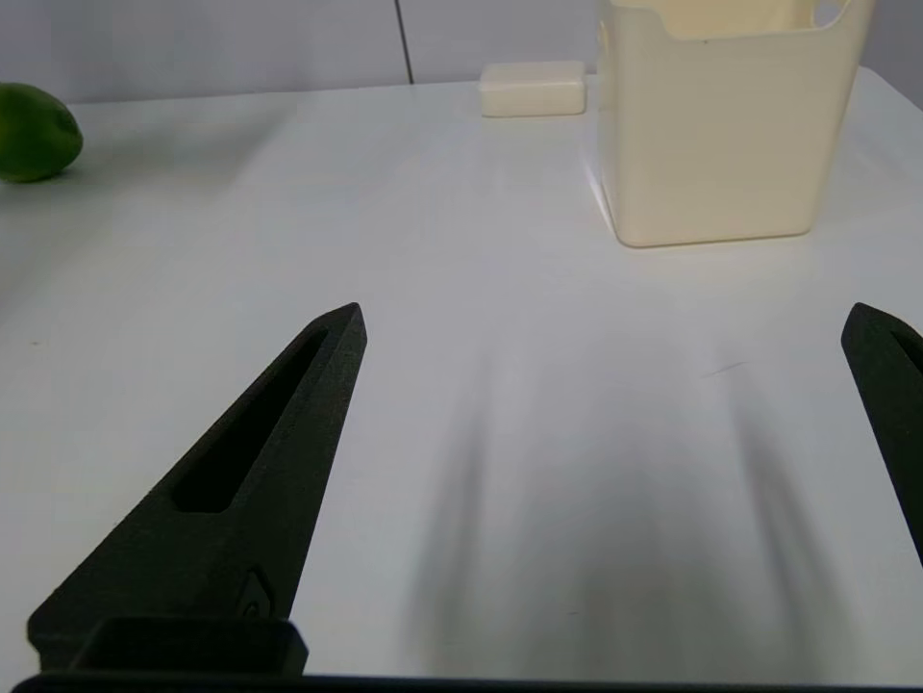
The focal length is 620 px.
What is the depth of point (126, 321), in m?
0.329
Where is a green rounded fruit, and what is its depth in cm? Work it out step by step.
Location: (10, 130)
Endpoints: (11, 83), (11, 182)
Apparent size = 182 - 83 = 99 px
True size: about 6.6 cm
Depth = focal length * true size / apparent size = 620 * 6.6 / 99 = 41.3 cm
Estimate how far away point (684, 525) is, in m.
0.228
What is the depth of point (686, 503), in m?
0.235
